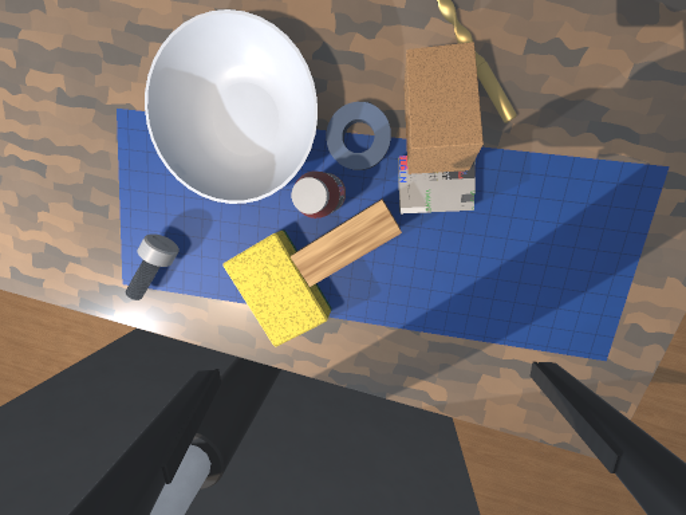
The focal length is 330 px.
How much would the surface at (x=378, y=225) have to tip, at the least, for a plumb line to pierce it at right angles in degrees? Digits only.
0

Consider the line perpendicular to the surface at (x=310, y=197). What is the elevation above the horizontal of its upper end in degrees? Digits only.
90

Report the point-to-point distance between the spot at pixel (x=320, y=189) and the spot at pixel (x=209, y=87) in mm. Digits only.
187

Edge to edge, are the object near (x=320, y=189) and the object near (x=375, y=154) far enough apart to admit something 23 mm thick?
no

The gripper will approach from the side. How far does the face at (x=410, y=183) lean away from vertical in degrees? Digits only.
90

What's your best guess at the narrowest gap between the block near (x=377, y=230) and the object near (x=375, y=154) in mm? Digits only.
34

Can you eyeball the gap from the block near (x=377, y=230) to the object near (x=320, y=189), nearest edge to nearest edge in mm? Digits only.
15

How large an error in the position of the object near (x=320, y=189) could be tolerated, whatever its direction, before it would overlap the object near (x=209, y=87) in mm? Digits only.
8

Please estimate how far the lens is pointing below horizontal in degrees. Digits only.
76

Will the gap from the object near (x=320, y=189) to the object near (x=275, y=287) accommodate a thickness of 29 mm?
yes

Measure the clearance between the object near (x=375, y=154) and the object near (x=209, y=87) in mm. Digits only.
17

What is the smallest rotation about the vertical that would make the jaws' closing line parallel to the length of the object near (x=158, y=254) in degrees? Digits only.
53

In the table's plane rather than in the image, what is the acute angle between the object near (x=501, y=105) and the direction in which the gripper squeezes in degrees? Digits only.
57

